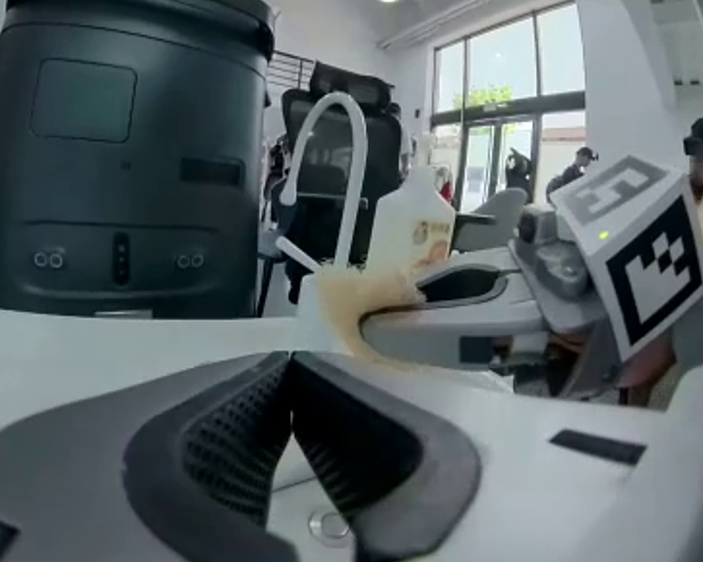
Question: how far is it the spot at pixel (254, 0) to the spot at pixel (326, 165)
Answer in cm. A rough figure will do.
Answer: The straight-line distance between the spot at pixel (254, 0) and the spot at pixel (326, 165) is 63 cm.

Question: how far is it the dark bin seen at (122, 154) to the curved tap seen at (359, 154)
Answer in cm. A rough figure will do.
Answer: The straight-line distance between the dark bin seen at (122, 154) and the curved tap seen at (359, 154) is 36 cm.

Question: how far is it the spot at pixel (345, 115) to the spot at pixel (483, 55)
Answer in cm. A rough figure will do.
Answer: The straight-line distance between the spot at pixel (345, 115) and the spot at pixel (483, 55) is 554 cm.

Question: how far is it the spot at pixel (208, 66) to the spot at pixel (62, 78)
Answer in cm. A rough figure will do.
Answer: The straight-line distance between the spot at pixel (208, 66) and the spot at pixel (62, 78) is 24 cm.

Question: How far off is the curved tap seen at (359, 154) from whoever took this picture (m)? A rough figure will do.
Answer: In camera coordinates, the curved tap seen at (359, 154) has a depth of 0.31 m.

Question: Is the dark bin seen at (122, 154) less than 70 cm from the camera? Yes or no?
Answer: yes

